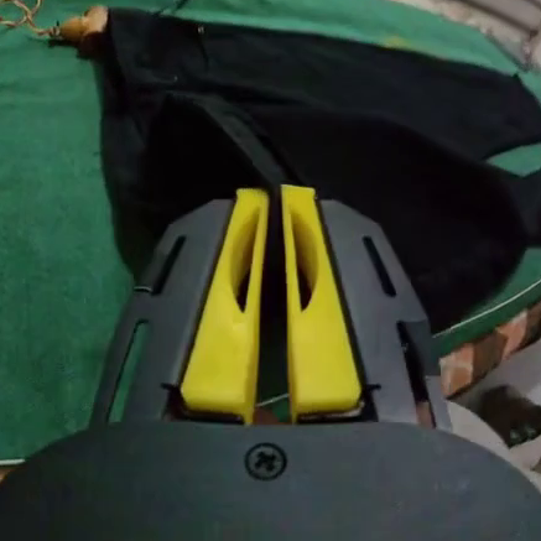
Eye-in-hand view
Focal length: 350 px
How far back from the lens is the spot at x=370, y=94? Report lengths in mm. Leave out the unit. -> 487
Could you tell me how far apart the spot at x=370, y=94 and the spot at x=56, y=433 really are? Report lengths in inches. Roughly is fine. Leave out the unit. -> 23
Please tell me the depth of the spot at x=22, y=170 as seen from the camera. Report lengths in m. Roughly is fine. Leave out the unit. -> 0.29
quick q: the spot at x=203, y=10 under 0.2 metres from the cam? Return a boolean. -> False
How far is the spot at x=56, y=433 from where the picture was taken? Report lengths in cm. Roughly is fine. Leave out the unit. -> 22
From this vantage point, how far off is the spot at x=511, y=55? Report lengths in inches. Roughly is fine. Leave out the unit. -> 35
